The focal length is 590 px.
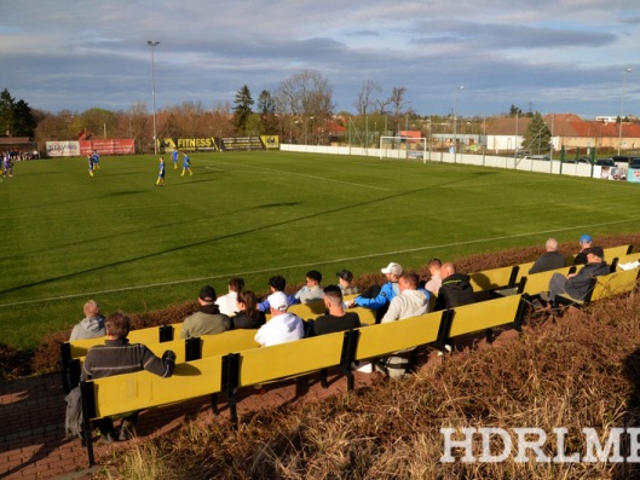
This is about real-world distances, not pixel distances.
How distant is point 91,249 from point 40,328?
724cm

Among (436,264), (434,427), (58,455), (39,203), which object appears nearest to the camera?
(434,427)

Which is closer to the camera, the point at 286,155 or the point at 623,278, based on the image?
the point at 623,278

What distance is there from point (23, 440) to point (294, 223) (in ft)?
53.0

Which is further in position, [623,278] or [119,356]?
[623,278]

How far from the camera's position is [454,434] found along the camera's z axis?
4623 millimetres

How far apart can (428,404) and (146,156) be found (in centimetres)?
6612

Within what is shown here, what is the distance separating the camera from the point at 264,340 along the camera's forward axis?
6.68 m

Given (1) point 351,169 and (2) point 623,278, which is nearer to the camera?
(2) point 623,278

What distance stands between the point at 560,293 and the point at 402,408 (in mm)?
4730

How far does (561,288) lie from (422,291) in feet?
8.78

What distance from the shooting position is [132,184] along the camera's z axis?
117ft

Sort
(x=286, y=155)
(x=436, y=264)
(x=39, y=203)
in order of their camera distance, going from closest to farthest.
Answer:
1. (x=436, y=264)
2. (x=39, y=203)
3. (x=286, y=155)

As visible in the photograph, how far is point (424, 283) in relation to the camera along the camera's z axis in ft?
31.0

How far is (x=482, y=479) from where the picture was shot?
415 centimetres

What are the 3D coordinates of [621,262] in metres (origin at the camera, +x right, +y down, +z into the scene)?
(5.73, 0.44, 11.14)

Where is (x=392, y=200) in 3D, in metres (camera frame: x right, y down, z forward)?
(3.49, -1.92, 28.32)

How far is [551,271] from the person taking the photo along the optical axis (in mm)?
9407

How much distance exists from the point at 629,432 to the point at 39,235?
19488 mm

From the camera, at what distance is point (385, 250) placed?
17338 mm

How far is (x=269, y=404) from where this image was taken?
6623mm

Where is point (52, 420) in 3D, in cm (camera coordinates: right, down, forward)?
(-292, 197, 653)

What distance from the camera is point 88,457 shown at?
17.7 feet
